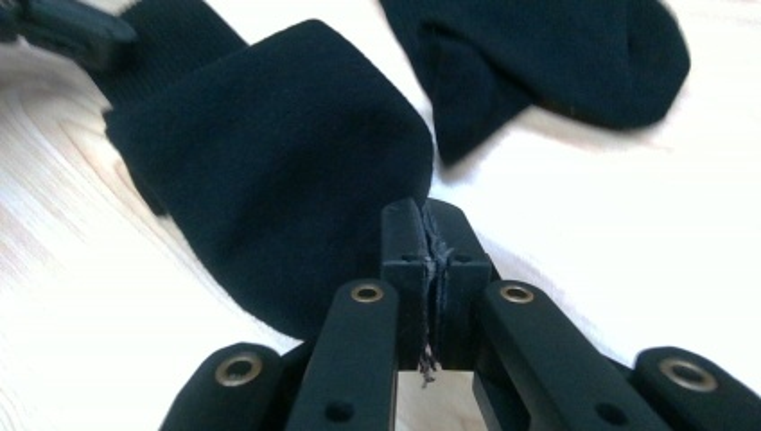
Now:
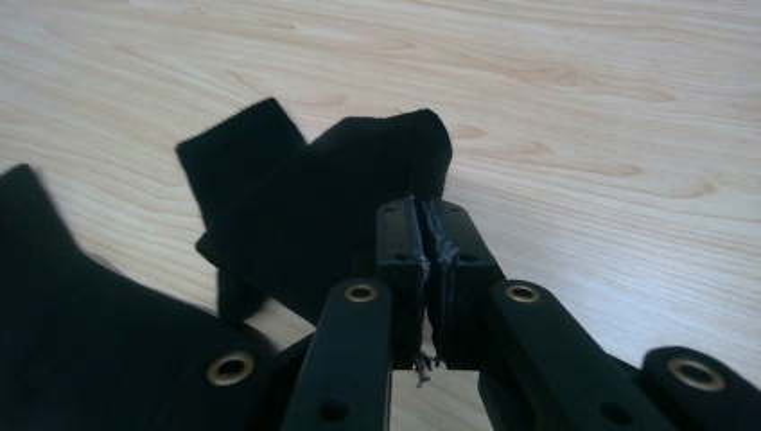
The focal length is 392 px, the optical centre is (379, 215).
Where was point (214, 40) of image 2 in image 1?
out of view
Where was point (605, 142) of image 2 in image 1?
out of view
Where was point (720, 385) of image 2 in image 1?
on the gripper
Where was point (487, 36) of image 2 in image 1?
out of view
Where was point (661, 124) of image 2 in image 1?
out of view
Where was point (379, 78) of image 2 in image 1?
out of view
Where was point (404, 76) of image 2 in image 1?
out of view
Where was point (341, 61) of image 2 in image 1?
out of view
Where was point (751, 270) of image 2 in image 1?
out of view
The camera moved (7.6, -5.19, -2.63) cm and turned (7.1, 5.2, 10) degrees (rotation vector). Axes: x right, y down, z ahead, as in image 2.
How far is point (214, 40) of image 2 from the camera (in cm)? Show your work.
In image 1: out of view, so can't triangulate
Depth by eye ≈ 30.8 cm
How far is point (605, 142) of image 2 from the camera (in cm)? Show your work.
In image 1: out of view, so can't triangulate
Depth by eye ≈ 21.6 cm
